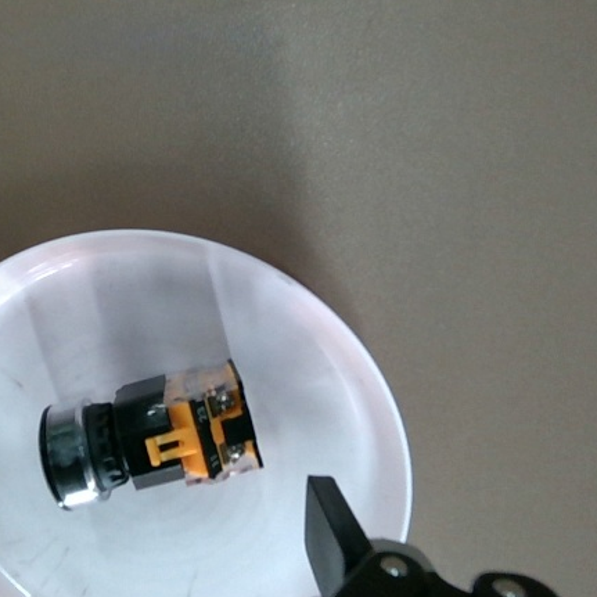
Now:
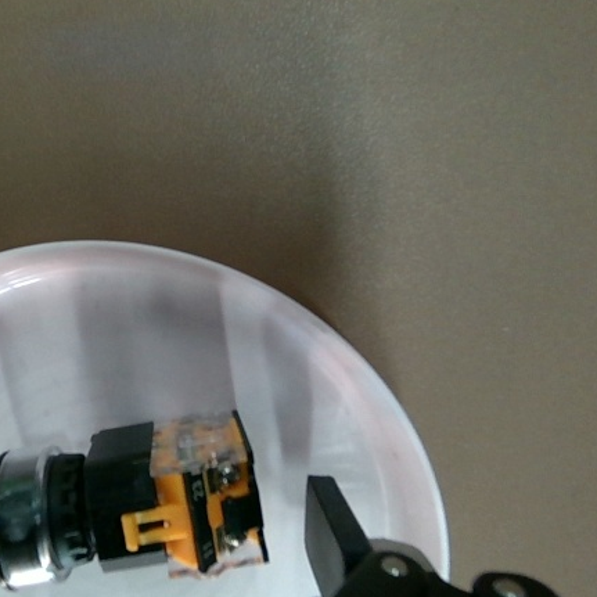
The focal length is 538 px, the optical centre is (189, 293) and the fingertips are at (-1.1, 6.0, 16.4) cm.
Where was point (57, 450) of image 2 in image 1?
[89, 402]
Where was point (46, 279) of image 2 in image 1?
[68, 267]
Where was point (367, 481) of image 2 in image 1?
[342, 407]
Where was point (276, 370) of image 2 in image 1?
[260, 323]
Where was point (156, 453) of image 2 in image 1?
[168, 393]
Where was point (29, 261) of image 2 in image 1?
[54, 253]
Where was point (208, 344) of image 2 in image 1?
[203, 307]
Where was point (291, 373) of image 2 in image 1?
[272, 324]
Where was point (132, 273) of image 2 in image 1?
[137, 255]
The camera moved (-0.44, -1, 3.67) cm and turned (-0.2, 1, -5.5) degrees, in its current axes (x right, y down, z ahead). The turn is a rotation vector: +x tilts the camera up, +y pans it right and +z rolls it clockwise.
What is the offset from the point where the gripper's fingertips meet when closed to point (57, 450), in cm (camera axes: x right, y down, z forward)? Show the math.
In image 1: (89, 402)
Lens distortion: small
Corrected for the turn = (89, 402) rotated by (0.2, -1, 5.5) degrees = (69, 390)
Shift in y = 390 − 450 = -60 px
Pixels from centre = 390 − 293 = 97 px
Depth = (focal length × move down − pixels from centre × move ahead) / shift = (538 × (-1) − 97 × 3.67) / (-60) = (-538 − 355.99) / (-60) = -893.99 / (-60) = 14.9 cm
Right of the camera = (x − centre x) × depth / focal length = (57 − 189) × 14.9 / 538 = -3.7 cm
Down from the camera = (y − centre y) × depth / focal length = (450 − 293) × 14.9 / 538 = 4.3 cm
From the fingertips = (right, down, depth) − fingertips = (-3.7, 4.3, 14.9) − (-1.1, 6.0, 16.4) = (-2.6, -1.7, -1.5) cm
Would the fingertips close on that exact spot? maybe
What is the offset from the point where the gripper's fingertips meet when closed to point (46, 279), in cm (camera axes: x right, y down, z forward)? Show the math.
In image 1: (68, 267)
Lens distortion: small
Corrected for the turn = (68, 267) rotated by (0.2, -1, 5.5) degrees = (61, 253)
Shift in y = 253 − 279 = -26 px
Pixels from centre = 253 − 293 = -40 px
Depth = (focal length × move down − pixels from centre × move ahead) / shift = (538 × (-1) − (-40) × 3.67) / (-26) = (-538 − (-146.8)) / (-26) = -391.2 / (-26) = 15.0 cm
Right of the camera = (x − centre x) × depth / focal length = (46 − 189) × 15.0 / 538 = -4.0 cm
Down from the camera = (y − centre y) × depth / focal length = (279 − 293) × 15.0 / 538 = -0.4 cm
From the fingertips = (right, down, depth) − fingertips = (-4.0, -0.4, 15.0) − (-1.1, 6.0, 16.4) = (-2.9, -6.4, -1.4) cm
Would the fingertips close on that exact spot? no
